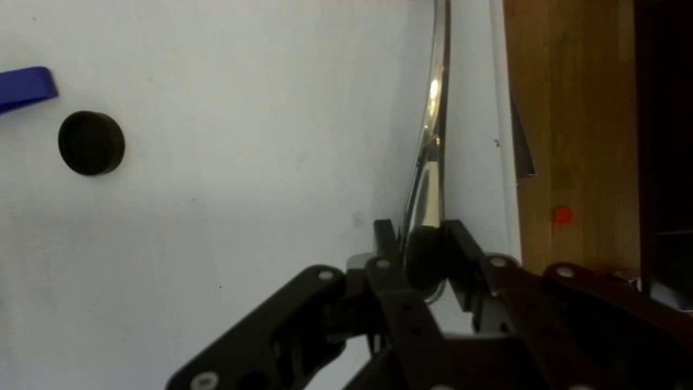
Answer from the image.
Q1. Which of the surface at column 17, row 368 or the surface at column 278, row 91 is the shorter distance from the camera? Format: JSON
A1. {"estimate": "surface at column 278, row 91"}

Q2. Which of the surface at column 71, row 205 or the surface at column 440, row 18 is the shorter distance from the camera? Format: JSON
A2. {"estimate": "surface at column 440, row 18"}

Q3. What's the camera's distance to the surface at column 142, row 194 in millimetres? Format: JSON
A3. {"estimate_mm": 207}

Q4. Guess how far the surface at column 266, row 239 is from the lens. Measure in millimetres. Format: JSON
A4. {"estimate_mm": 197}

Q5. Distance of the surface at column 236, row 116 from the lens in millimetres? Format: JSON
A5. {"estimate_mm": 194}

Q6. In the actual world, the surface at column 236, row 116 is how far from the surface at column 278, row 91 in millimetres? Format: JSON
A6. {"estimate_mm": 24}

